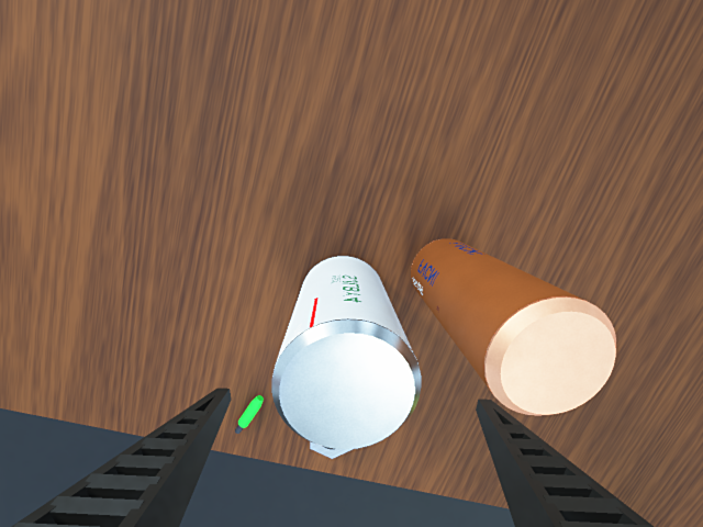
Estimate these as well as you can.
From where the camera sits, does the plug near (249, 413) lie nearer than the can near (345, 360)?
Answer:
no
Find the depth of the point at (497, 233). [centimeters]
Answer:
24.0 centimeters, roughly.
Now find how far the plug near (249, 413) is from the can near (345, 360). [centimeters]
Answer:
Just about 18.4 centimeters.
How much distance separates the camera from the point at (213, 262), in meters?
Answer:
About 0.236 meters.
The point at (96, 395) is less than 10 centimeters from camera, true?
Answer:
no
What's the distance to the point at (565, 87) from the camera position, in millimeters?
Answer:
Maybe 215 millimeters.
